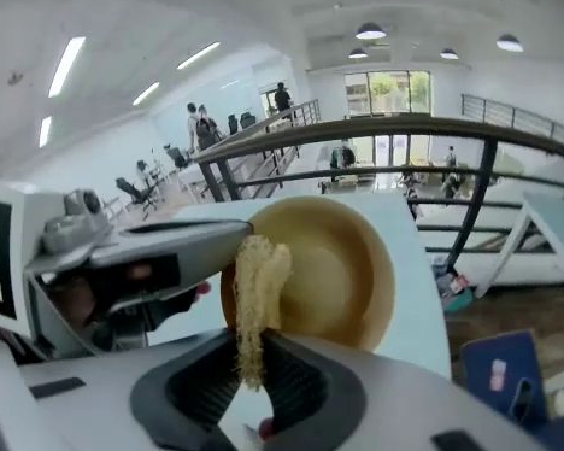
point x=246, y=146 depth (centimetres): 88.9
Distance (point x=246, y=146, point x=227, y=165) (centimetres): 19.7
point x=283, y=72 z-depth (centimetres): 393.8
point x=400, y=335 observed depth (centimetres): 29.7
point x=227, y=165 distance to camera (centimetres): 101.6
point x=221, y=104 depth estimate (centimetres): 434.8
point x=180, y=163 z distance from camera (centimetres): 481.5
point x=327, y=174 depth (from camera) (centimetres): 91.3
